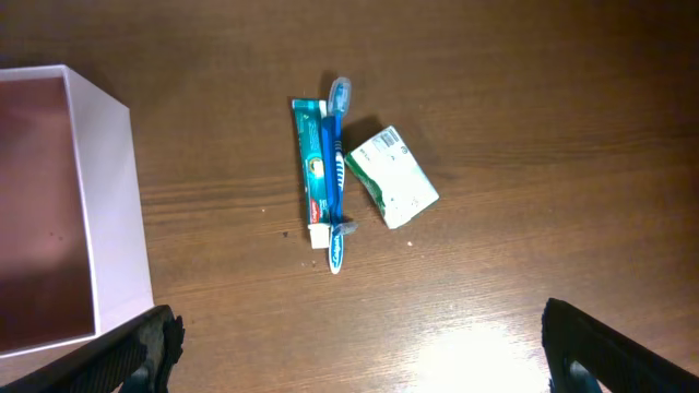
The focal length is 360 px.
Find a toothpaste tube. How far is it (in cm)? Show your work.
Location: (309, 108)
Endpoints: (308, 100), (327, 247)
Span in pixels = sqrt((327 - 308)^2 + (247 - 100)^2) = 148 px
Real span ≈ 14.7 cm
Distance = focal length * real span / span in pixels = 360 * 14.7 / 148 = 35.8 cm
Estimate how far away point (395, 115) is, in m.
0.372
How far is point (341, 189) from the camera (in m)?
0.345
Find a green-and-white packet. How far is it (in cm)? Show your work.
Location: (382, 163)
Endpoints: (367, 141), (416, 214)
Span in pixels = sqrt((416 - 367)^2 + (214 - 141)^2) = 88 px
Real span ≈ 8.3 cm
Distance = focal length * real span / span in pixels = 360 * 8.3 / 88 = 34.0 cm
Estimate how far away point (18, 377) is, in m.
0.307
